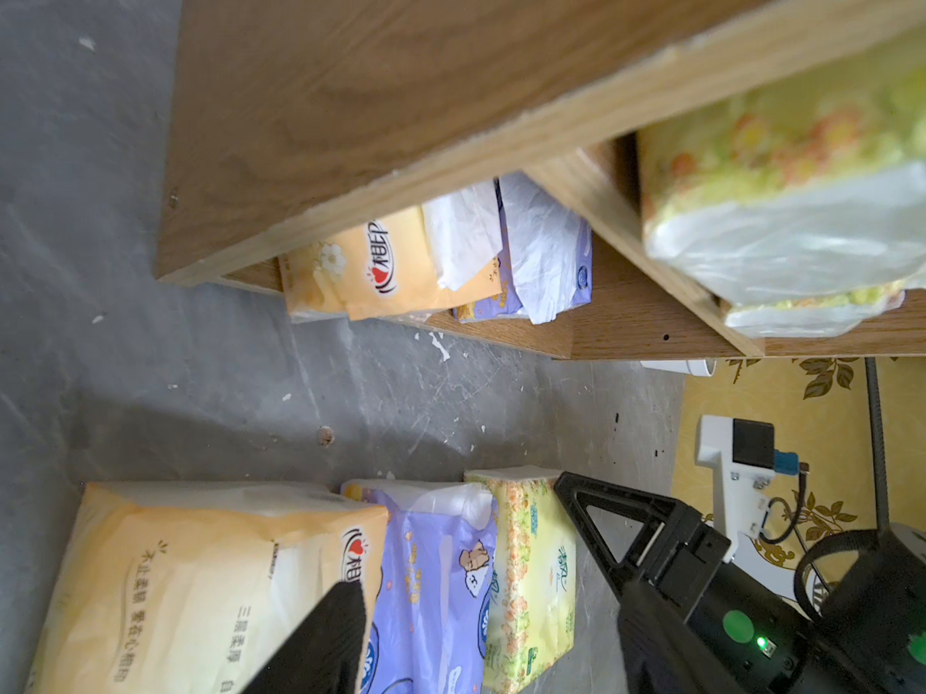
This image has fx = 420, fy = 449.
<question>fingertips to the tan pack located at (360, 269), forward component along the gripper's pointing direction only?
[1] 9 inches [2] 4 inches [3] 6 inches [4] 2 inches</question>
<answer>2</answer>
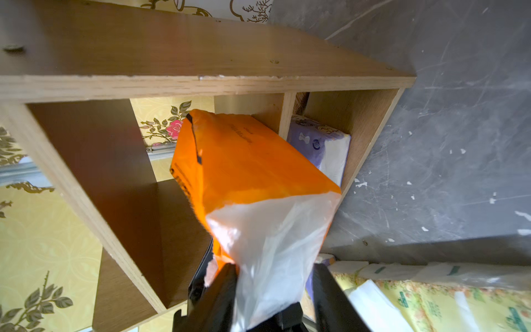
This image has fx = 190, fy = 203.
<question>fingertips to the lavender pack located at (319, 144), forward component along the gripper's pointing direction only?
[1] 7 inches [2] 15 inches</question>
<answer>1</answer>
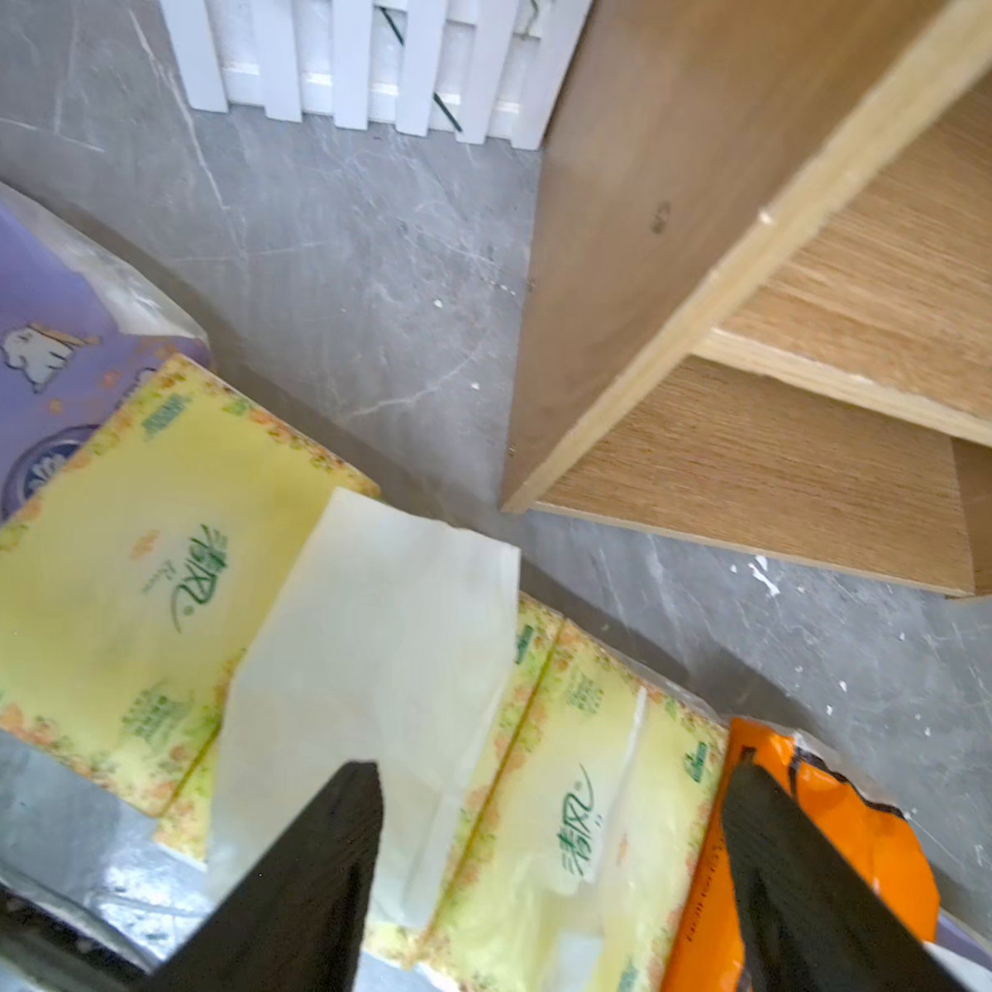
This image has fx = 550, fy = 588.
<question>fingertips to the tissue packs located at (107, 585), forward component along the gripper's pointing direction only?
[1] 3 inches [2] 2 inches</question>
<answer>1</answer>
